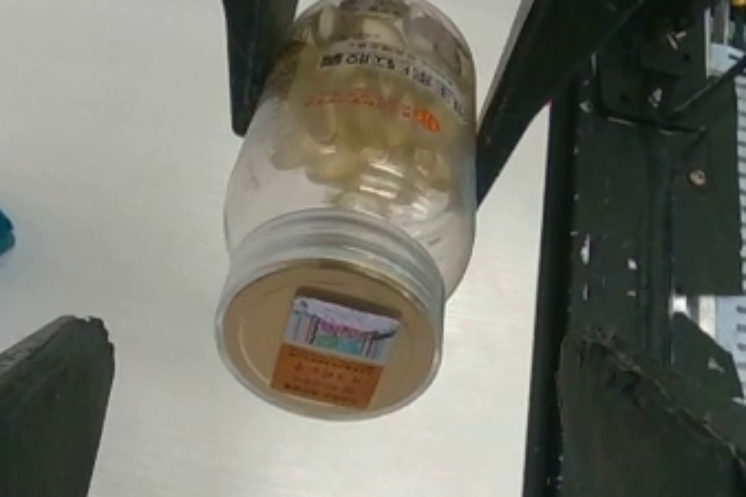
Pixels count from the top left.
(1) Gripper tips nearest to the tan cap at (327, 339) or the vial at (352, 195)?
Solution: The tan cap
